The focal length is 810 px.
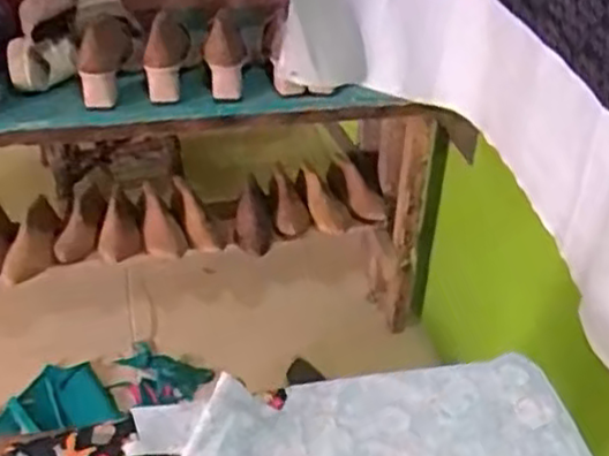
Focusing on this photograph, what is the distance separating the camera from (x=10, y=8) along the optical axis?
1303 mm

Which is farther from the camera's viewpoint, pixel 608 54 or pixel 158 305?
pixel 158 305

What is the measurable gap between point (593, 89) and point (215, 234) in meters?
0.86

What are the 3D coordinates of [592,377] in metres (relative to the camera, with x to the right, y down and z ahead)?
(0.394, 0.205, 1.076)

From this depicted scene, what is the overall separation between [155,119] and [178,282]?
0.44 m

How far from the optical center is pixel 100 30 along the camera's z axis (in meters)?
1.33

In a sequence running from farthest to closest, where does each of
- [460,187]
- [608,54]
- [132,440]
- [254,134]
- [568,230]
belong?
1. [254,134]
2. [460,187]
3. [568,230]
4. [608,54]
5. [132,440]

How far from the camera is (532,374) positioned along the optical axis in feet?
2.44

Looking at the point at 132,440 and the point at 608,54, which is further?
the point at 608,54

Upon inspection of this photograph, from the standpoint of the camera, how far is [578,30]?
39.07 inches

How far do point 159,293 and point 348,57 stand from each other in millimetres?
638

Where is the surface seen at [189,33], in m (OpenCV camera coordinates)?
(-0.192, -0.328, 1.395)

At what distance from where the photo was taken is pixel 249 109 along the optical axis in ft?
4.42

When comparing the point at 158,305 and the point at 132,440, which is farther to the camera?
the point at 158,305

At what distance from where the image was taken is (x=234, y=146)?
218.4cm

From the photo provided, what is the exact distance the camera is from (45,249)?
157.3 cm

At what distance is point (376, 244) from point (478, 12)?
585 millimetres

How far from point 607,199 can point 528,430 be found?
0.34 metres

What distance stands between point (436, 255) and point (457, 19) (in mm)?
529

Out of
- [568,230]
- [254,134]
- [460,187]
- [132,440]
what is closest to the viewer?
[132,440]

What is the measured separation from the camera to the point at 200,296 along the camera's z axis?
1.71 meters

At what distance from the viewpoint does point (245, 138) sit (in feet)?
7.05

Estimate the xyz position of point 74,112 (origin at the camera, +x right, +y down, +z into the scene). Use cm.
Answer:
(-35.6, -18.0, 130.5)
